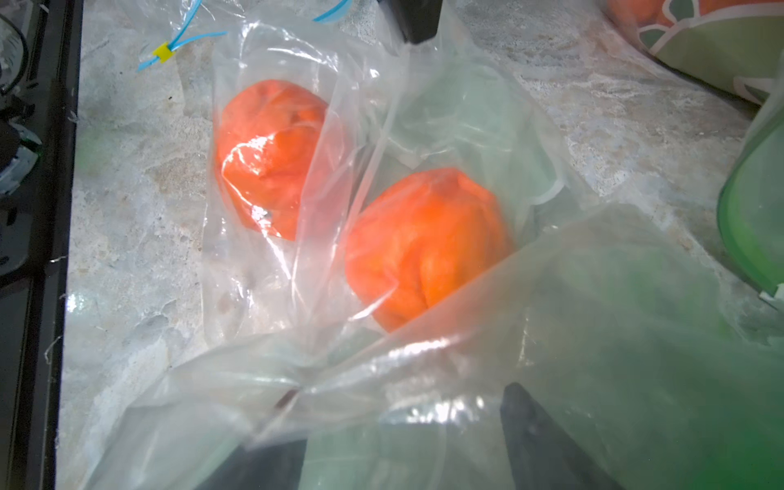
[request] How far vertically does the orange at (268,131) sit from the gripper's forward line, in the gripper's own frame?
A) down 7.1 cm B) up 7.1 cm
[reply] B
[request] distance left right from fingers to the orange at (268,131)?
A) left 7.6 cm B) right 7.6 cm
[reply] A
